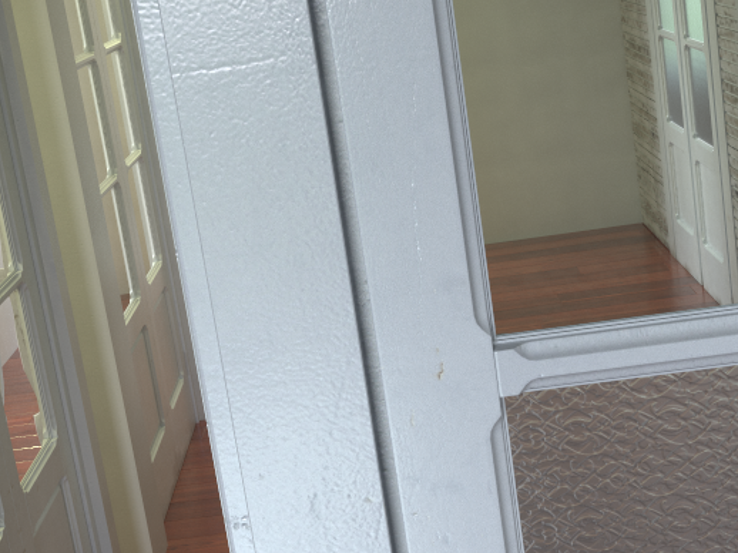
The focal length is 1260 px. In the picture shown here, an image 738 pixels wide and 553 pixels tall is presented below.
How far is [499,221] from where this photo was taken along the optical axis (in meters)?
0.85

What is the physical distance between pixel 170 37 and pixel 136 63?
4.26m

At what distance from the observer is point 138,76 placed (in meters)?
4.94

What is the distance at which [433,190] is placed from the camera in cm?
83

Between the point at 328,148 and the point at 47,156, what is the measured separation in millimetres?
3022

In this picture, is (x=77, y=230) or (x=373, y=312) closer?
(x=373, y=312)

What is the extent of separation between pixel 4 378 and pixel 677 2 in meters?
5.83

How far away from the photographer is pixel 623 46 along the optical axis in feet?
2.69

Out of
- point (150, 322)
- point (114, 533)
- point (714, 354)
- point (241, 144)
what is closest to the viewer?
point (241, 144)

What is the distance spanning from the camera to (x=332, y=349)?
847mm

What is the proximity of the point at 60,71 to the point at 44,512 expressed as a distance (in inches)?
50.4

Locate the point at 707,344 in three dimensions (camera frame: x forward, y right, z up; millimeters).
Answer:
(859, 224, -44)

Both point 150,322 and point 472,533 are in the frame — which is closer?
point 472,533

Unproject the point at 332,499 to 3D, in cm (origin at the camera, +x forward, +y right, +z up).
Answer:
(88, -3, -15)

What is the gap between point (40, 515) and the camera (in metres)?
3.07

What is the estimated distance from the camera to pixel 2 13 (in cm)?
313

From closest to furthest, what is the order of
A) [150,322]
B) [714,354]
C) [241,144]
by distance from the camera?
[241,144], [714,354], [150,322]

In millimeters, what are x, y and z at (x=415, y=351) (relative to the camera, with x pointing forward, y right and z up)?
(859, 31, -50)

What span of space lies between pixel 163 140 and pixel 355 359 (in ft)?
0.64

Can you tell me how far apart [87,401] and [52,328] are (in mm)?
263

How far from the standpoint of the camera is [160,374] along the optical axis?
15.4 ft

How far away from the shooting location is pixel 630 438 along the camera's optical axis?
89 centimetres
